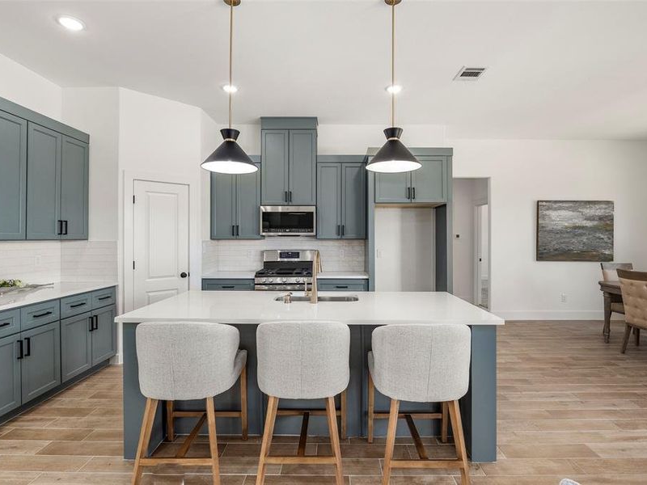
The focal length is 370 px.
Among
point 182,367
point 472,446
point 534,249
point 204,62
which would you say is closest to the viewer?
point 182,367

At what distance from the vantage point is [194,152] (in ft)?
14.2

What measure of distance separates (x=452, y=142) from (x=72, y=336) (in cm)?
566

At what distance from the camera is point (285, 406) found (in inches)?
94.8

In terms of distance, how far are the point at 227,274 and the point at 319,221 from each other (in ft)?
4.39

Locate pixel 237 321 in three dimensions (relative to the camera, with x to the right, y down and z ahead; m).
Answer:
(-0.48, 0.44, 2.03)

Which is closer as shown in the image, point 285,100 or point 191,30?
point 191,30

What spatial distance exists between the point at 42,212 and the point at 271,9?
2635 millimetres

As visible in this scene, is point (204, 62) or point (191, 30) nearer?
point (191, 30)

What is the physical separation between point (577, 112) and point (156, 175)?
5137 millimetres

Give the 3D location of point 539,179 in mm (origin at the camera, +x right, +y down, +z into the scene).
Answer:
(3428, -1013, 6026)

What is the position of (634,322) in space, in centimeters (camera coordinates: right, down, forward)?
(340, 88, 418)

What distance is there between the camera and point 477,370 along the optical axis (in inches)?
85.8

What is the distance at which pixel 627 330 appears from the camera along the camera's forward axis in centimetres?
428

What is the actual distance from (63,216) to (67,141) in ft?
2.41

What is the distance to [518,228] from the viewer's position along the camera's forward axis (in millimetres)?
6039

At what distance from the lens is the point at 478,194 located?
24.3 ft

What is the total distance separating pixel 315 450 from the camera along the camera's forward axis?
2.26 m

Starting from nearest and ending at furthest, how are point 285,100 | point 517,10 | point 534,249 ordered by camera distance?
1. point 517,10
2. point 285,100
3. point 534,249

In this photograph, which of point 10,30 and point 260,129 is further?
point 260,129

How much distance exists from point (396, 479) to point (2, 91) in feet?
14.1

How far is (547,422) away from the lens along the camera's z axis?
272 cm

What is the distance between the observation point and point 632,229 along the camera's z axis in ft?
19.9
